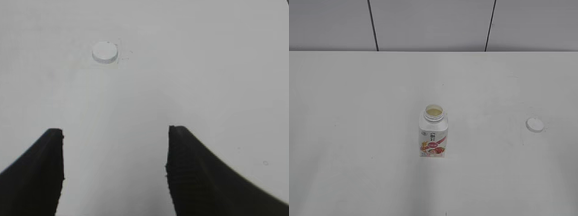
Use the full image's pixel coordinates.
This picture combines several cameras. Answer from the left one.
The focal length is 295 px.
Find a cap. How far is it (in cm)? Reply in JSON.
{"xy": [104, 53], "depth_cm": 44.7}
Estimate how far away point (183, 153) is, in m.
0.10
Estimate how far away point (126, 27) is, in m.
0.49
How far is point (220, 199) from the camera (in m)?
0.07
